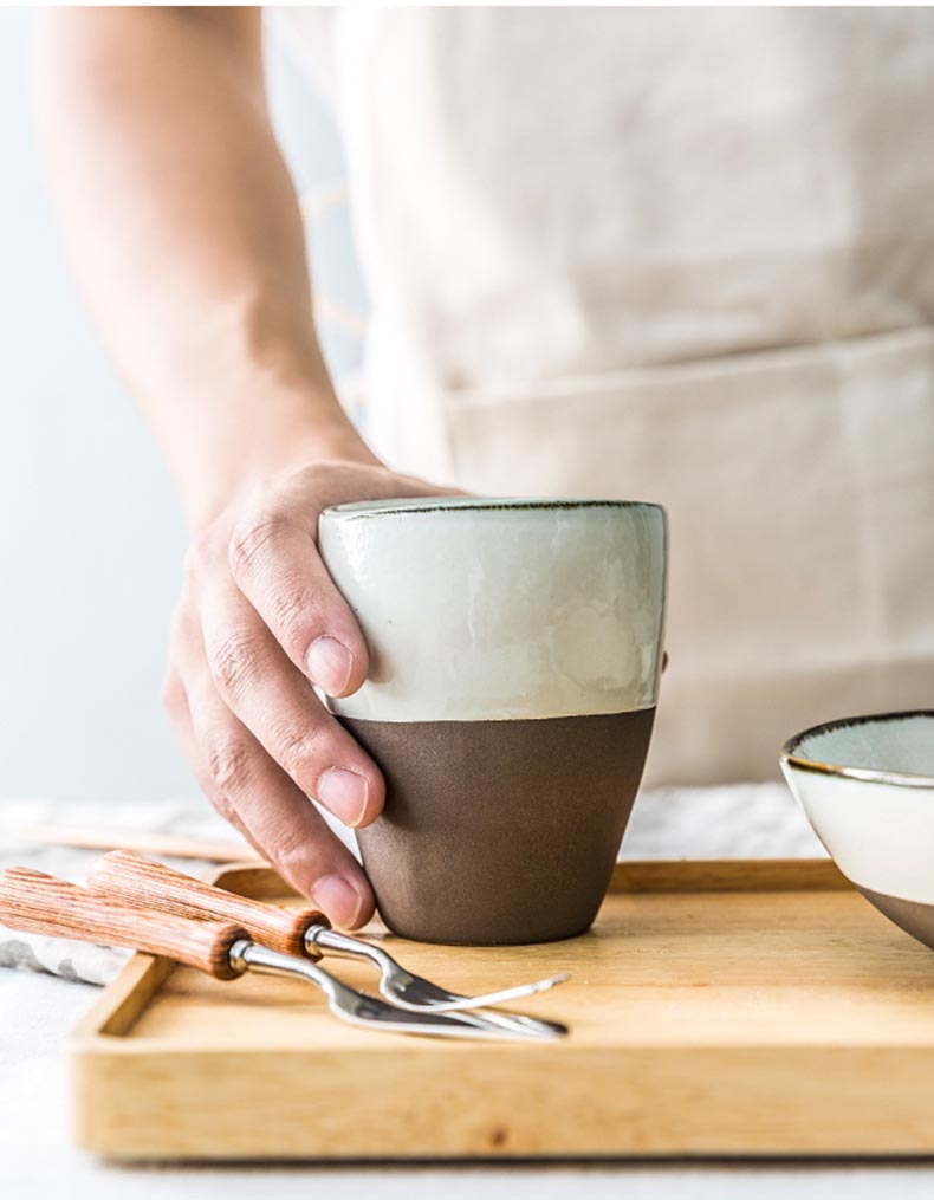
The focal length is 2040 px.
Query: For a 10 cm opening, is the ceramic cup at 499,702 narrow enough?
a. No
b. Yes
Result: b
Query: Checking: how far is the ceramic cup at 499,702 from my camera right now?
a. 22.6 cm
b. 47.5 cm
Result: b
